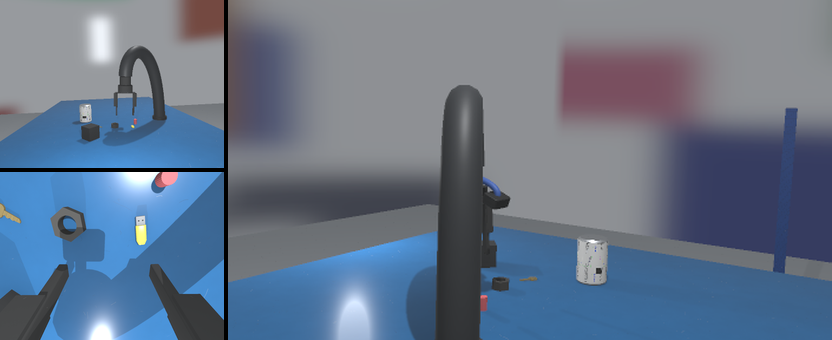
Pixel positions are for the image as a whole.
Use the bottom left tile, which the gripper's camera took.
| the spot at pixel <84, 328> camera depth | 10.7 in |
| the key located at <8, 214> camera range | 7.7 in |
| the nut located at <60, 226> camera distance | 7.5 in |
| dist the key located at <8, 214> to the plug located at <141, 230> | 7.3 in |
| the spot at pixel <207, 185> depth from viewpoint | 7.1 in |
